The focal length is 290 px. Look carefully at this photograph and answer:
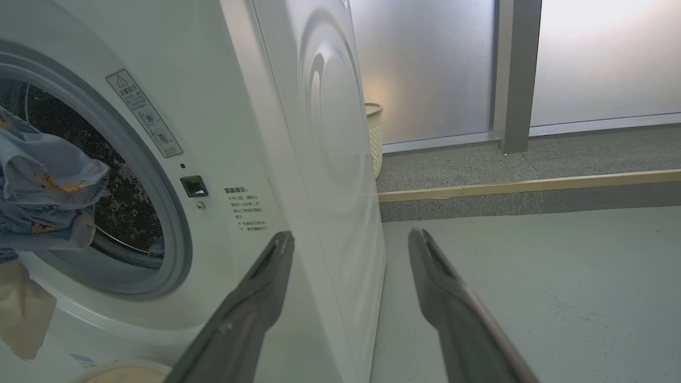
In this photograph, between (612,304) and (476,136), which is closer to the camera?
(612,304)

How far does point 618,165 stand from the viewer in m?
0.890

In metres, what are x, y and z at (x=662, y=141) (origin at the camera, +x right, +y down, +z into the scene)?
(1.154, -0.181, 0.962)

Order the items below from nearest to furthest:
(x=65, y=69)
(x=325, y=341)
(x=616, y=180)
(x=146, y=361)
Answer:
(x=65, y=69) < (x=325, y=341) < (x=146, y=361) < (x=616, y=180)

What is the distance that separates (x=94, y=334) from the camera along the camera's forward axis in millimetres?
492

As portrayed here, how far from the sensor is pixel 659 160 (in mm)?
863

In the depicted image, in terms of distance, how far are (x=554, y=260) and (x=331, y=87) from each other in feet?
2.555

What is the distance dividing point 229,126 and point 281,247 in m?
0.180

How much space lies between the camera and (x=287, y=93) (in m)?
0.292

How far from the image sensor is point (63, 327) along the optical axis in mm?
513

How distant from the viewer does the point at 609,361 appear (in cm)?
51.8

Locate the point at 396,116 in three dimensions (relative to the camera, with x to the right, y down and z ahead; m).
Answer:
(0.236, -0.322, 1.247)

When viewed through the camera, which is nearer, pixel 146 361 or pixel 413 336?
pixel 146 361

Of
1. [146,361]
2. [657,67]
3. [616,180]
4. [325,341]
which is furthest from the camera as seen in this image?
[657,67]

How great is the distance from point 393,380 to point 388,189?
623 millimetres

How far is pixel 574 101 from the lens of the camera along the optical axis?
108.7 centimetres

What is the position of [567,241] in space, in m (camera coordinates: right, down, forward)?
(0.670, 0.150, 0.821)

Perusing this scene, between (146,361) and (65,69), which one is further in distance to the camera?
(146,361)

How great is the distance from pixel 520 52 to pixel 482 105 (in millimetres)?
241

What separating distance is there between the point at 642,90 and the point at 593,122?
191 mm

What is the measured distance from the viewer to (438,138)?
4.053 feet

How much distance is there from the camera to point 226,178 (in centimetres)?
27.2

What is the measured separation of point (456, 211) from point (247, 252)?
0.873 meters
